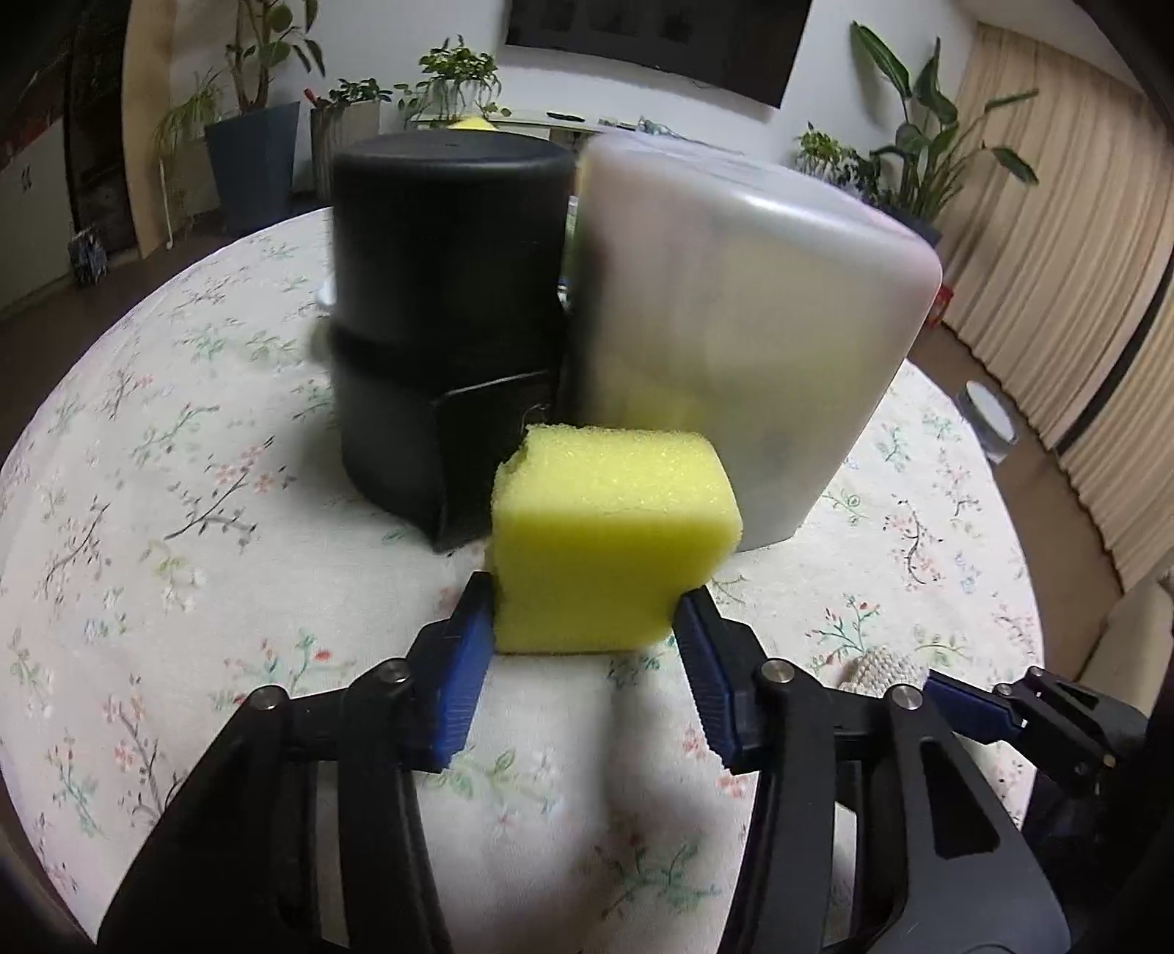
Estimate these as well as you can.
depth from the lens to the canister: 10.2 centimetres
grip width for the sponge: 5.5 centimetres
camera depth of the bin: 9.2 centimetres
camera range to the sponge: 9.3 centimetres
